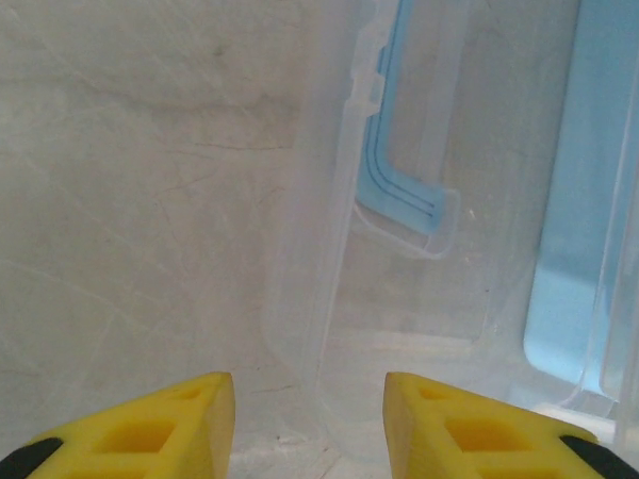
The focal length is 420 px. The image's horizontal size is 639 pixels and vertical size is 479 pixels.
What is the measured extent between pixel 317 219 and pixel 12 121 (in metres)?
0.101

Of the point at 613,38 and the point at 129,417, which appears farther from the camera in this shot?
the point at 613,38

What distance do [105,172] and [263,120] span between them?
0.055 meters

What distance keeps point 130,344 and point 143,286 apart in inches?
0.72

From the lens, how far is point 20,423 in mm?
114

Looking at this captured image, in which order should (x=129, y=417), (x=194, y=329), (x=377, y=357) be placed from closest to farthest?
(x=129, y=417) → (x=194, y=329) → (x=377, y=357)

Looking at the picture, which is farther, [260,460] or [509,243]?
[509,243]

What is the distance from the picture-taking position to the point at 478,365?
22.1 centimetres

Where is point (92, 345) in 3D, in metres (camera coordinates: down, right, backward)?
(0.032, -0.068, -0.123)

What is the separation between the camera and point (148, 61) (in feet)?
0.411

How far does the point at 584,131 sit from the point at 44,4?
0.258 m

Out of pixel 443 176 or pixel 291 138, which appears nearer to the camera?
pixel 291 138

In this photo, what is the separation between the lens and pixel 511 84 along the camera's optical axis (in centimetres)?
21.8

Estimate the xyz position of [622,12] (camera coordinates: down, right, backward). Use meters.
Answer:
(-0.128, 0.170, -0.238)

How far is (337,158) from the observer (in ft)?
0.537

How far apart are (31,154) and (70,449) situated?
86 mm

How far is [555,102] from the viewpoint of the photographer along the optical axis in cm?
24.0

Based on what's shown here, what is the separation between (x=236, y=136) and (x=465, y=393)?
10.6 cm

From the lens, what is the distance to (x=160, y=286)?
5.21 inches

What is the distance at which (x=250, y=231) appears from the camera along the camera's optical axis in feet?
0.484

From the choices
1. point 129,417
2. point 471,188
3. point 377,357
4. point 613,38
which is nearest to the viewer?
point 129,417

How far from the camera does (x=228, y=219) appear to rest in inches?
5.62

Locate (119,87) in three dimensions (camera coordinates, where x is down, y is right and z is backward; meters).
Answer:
(-0.045, -0.059, -0.122)
